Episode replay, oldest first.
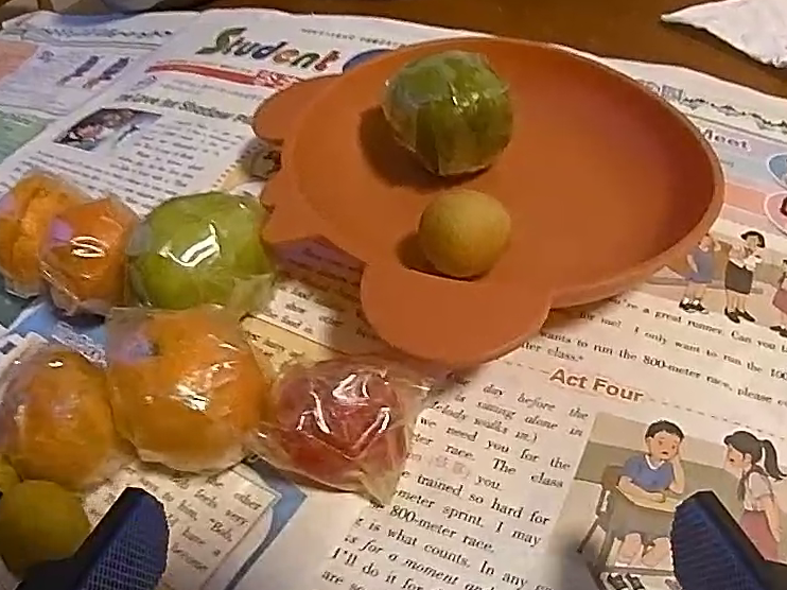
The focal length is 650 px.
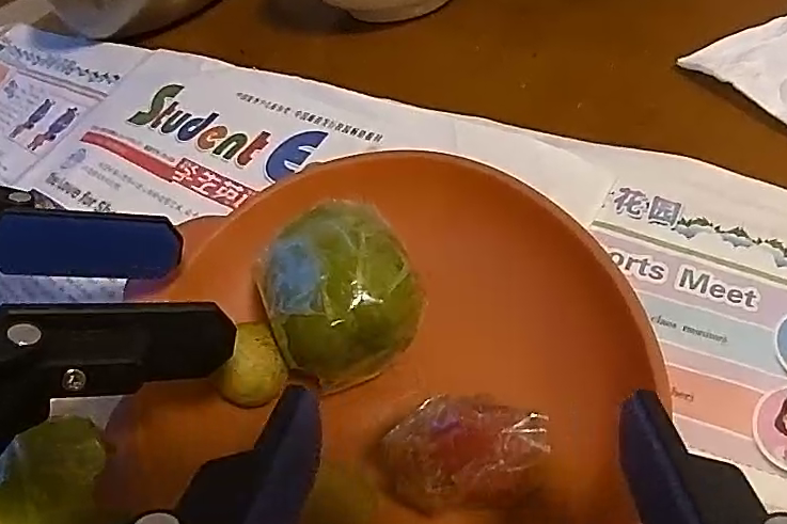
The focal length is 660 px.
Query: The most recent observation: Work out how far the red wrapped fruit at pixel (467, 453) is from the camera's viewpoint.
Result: That's 0.135 m.
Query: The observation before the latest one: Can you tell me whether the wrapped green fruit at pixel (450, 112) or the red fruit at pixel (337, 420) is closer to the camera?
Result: The red fruit is nearer.
